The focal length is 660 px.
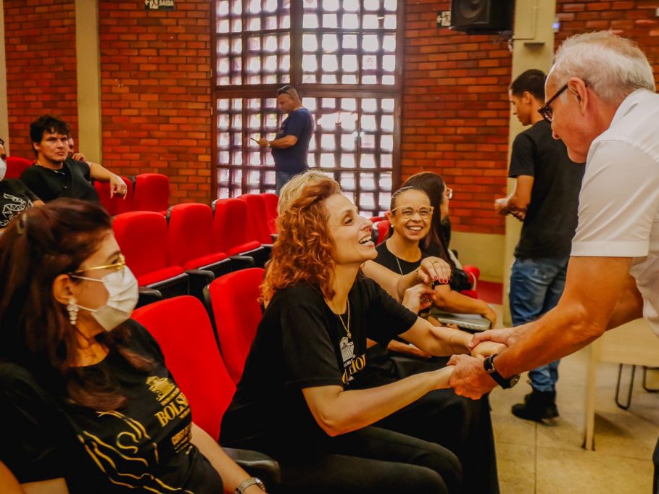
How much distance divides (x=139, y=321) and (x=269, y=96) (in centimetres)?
631

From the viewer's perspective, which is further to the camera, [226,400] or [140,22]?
[140,22]

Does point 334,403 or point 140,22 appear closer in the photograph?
point 334,403

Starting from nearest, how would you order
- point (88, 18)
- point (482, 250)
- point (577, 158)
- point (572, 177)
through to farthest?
point (577, 158)
point (572, 177)
point (482, 250)
point (88, 18)

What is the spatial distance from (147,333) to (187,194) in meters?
6.79

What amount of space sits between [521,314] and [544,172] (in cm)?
76

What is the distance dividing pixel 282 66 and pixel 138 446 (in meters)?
6.76

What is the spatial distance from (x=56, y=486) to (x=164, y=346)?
0.62 meters

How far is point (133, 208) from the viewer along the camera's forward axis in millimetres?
6493

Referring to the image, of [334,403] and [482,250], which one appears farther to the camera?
[482,250]

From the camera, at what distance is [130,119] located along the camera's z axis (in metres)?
8.39

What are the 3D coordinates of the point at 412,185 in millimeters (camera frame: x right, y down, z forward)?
(436, -327, 3461)

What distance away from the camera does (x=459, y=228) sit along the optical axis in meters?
7.17

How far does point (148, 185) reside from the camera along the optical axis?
659 cm

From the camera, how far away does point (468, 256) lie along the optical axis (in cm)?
710

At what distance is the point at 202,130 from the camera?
26.9ft

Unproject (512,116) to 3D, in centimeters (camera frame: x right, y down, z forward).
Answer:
(150, -107, 538)

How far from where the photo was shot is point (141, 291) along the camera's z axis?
2.75 m

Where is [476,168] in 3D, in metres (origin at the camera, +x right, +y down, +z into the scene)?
(1.58, -0.84, 7.03)

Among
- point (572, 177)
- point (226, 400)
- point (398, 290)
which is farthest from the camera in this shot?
point (572, 177)

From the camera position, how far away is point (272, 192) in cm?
817

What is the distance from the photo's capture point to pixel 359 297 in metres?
2.10

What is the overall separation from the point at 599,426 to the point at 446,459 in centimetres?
181
